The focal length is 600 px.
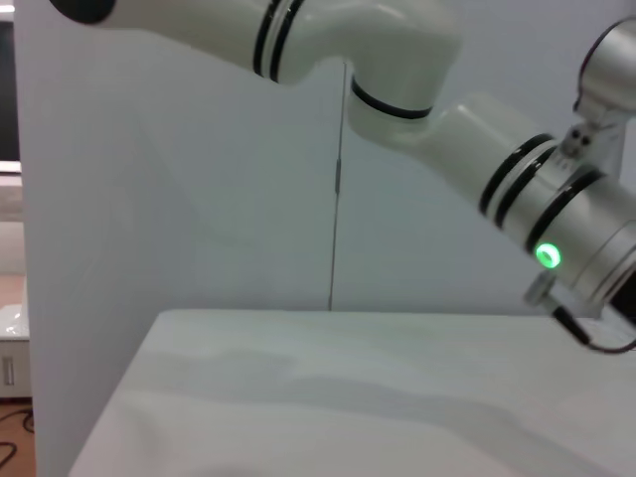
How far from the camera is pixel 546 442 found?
1.563ft

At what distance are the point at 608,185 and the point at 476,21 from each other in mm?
430

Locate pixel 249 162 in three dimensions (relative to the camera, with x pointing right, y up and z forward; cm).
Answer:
(-9.3, 9.6, 74.5)

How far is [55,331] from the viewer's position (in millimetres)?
769

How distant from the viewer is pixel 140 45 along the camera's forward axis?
2.302ft

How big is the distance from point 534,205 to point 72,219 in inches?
22.35

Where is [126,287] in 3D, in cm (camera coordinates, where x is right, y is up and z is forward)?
(-25.0, -6.1, 76.5)

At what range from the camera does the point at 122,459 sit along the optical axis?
41.5 cm

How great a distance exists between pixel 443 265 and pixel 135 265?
399 millimetres

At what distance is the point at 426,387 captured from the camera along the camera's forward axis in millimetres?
574

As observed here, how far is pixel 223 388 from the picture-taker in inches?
21.27

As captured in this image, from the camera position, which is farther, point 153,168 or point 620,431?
point 153,168

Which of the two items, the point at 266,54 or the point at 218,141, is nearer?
the point at 266,54

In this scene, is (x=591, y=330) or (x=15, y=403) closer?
(x=591, y=330)

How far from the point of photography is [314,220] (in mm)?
771

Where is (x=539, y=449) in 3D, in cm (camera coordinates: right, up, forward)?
(16.4, -16.0, 46.4)

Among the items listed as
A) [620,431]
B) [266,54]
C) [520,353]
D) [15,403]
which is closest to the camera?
[266,54]

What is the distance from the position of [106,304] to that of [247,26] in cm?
50.2

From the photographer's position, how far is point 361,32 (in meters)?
0.374

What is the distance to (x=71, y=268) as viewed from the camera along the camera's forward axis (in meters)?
0.752

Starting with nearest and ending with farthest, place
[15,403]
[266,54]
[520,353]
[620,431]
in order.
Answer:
[266,54] → [620,431] → [520,353] → [15,403]

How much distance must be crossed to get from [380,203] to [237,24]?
16.82 inches

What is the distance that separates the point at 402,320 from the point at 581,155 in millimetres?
436
